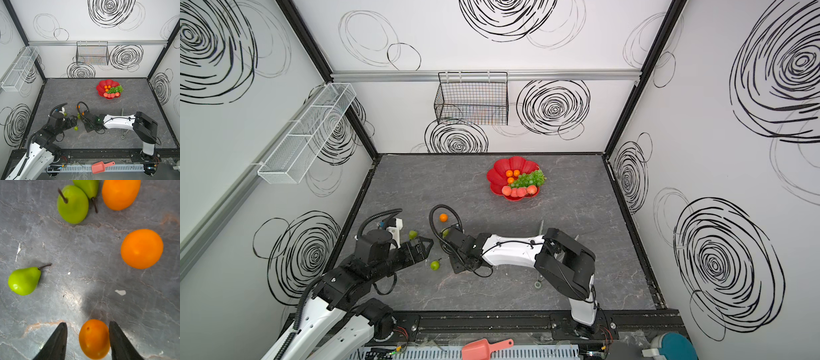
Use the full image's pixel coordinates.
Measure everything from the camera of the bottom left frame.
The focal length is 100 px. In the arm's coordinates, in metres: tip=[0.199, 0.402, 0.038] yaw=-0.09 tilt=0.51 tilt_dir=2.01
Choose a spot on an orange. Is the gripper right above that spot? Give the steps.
Orange: at (93, 339)
Spot straight below the gripper: (86, 327)
Offset right in the picture: about 0.008 m
Offset up in the picture: about -0.007 m
Picture right, in the arm's axes = (cos(yaw), sin(yaw)) = (cos(-0.09), sin(-0.09)) = (0.996, -0.090)
Picture up, in the arm's axes = (-sin(yaw), cos(yaw)) = (0.090, 0.996)
Move = offset right * picture right + offset up * picture up = 0.008 * (0.996, -0.090) + (-0.007) * (0.090, 0.996) = (0.007, -0.008) m
New position = tip + move = (0.199, 0.402) + (0.007, -0.008) = (0.206, 0.394) m
Distance to move = sqrt(0.007^2 + (-0.008)^2) = 0.011 m
Lined up (within 0.02 m)? 0.011 < 0.02, so yes
